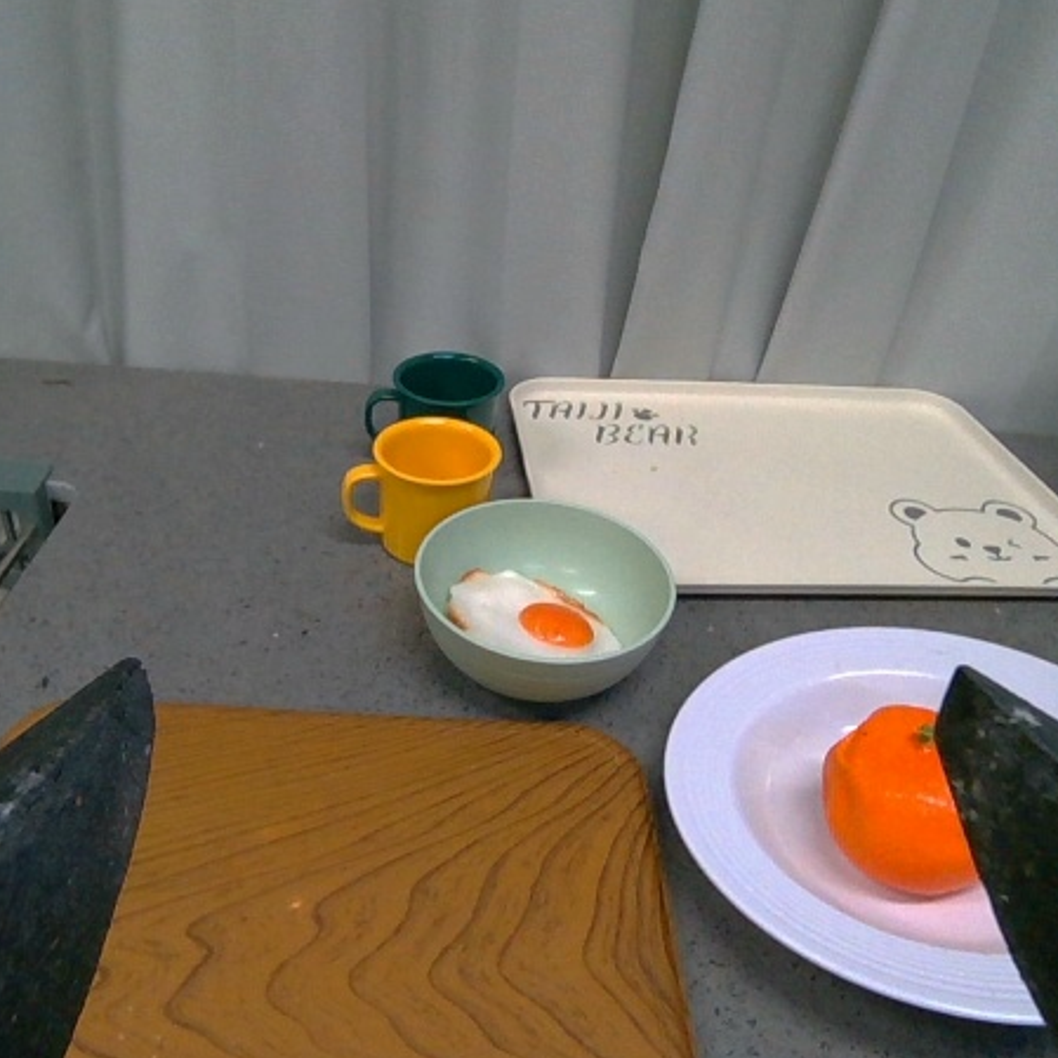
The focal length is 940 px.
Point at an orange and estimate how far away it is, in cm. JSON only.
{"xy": [873, 809], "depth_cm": 37.7}
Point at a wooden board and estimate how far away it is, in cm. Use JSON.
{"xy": [401, 896], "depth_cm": 37.0}
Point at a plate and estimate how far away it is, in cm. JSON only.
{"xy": [752, 734], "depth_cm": 43.6}
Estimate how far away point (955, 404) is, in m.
0.759
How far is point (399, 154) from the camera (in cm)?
68.7
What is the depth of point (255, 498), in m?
0.631
